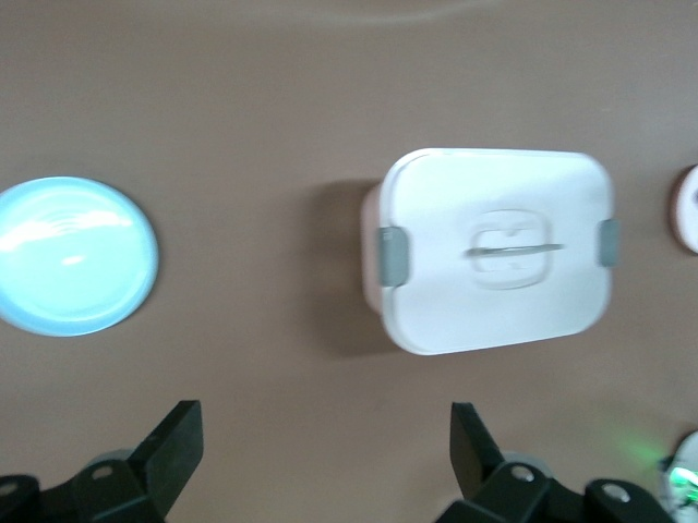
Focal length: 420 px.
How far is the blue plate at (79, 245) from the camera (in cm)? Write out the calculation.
Physical span ≈ 18.6 cm
Edge pixels: (79, 178), (79, 335)
Span in pixels = 335 − 178 = 157 px
Depth = focal length × physical span ÷ span in pixels = 420 × 18.6 ÷ 157 = 49.8 cm
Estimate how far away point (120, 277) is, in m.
0.515
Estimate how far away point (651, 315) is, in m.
0.811
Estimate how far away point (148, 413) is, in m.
0.546
